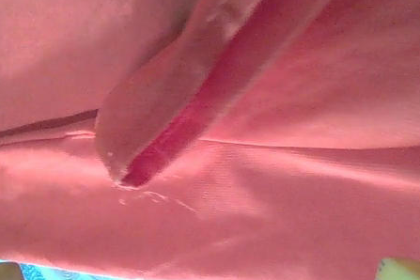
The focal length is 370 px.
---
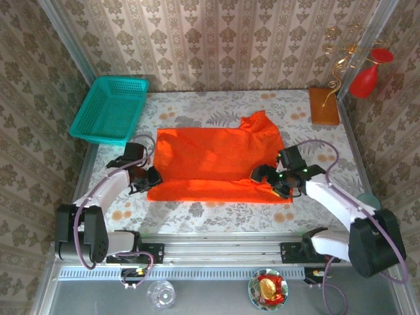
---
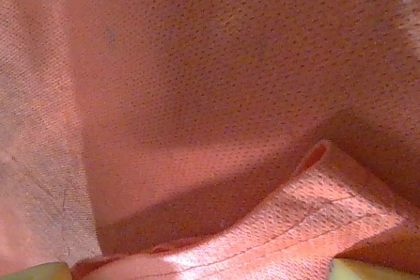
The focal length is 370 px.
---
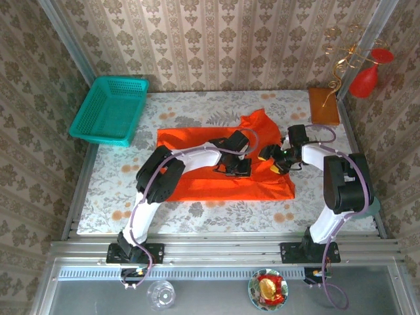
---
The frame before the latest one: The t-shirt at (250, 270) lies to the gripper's right.
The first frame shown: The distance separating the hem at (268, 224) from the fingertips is 6.9 centimetres.
